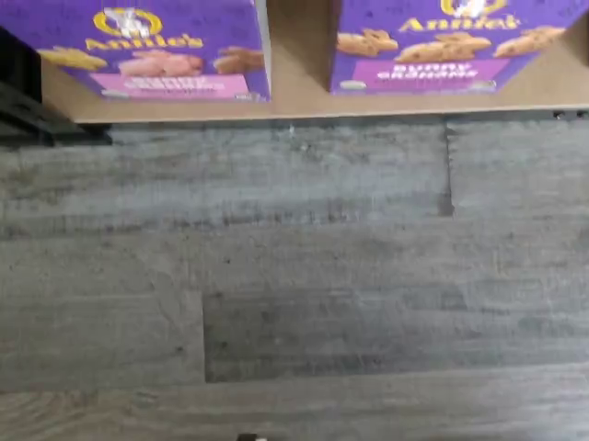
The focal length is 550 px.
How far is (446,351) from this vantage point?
1.699 feet

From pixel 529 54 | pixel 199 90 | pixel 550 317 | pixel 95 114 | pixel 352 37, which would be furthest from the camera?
pixel 550 317

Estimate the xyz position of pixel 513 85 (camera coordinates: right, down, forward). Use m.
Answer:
(0.174, -0.120, 0.463)

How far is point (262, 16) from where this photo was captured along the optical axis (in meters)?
0.34

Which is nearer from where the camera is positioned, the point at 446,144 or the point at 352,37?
the point at 352,37

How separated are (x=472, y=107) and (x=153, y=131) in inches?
11.54

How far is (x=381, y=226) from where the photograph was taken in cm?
52.6

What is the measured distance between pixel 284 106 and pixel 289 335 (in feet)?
0.69

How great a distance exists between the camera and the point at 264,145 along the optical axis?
532 millimetres

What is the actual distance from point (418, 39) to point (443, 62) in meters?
0.05

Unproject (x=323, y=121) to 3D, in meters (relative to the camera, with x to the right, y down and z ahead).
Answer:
(0.020, -0.104, 0.530)

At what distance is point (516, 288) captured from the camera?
1.711 ft

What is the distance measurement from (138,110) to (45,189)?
143 mm

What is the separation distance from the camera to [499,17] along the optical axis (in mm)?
314

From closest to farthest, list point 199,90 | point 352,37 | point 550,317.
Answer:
1. point 352,37
2. point 199,90
3. point 550,317

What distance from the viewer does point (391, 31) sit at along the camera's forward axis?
0.33 meters

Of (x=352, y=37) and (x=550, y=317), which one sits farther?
(x=550, y=317)

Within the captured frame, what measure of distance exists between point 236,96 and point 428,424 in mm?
339

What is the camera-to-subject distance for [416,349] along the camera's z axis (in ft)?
1.70

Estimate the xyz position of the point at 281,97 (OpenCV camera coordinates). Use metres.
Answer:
(-0.018, -0.111, 0.463)

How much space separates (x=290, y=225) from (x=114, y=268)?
17.1cm

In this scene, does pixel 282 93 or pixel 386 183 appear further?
pixel 386 183

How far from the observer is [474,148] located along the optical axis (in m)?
0.53
